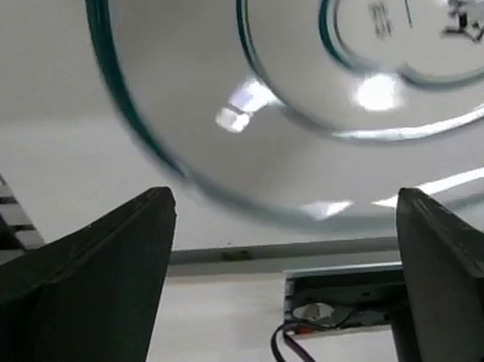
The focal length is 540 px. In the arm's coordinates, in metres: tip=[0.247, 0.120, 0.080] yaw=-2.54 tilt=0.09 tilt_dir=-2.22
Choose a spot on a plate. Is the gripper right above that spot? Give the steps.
Plate: pixel (351, 3)
Going straight down, the gripper lands at: (270, 54)
Gap right in the image ≈ 0.027 m
Gap up in the image ≈ 0.020 m
Image right, in the arm's axes = (cos(yaw), sin(yaw)) = (cos(-2.54), sin(-2.54)) = (-0.824, -0.566)
Image up, in the arm's axes = (-sin(yaw), cos(yaw)) = (0.566, -0.824)
Move = gap right · image right + gap up · image up = 0.027 · (-0.824, -0.566) + 0.020 · (0.566, -0.824) = (-0.011, -0.032) m
Target = tip + move = (0.247, 0.120) + (-0.011, -0.032) = (0.236, 0.088) m
Distance to move = √((-0.011)² + (-0.032)²) = 0.034 m
Lined up (within 0.02 m)? 0.034 ≥ 0.02, so no
